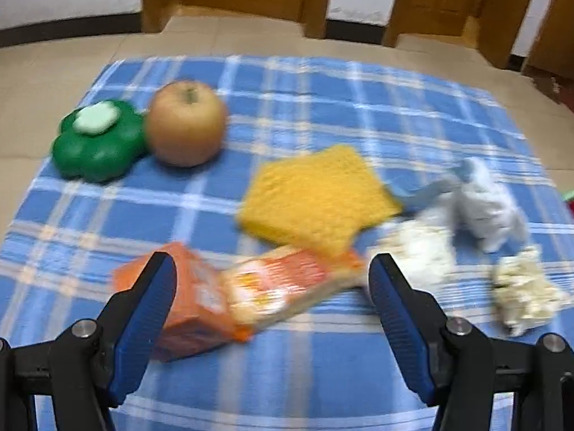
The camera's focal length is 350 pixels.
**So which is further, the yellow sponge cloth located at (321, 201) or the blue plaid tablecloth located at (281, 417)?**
The yellow sponge cloth.

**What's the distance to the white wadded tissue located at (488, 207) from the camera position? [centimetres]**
20.5 centimetres.

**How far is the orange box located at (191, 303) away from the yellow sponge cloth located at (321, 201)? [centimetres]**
11.0 centimetres.

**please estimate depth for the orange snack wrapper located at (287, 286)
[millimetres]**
194 millimetres.

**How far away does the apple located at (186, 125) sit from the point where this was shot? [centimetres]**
24.8 centimetres.

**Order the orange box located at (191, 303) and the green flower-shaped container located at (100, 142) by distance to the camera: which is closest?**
The orange box.

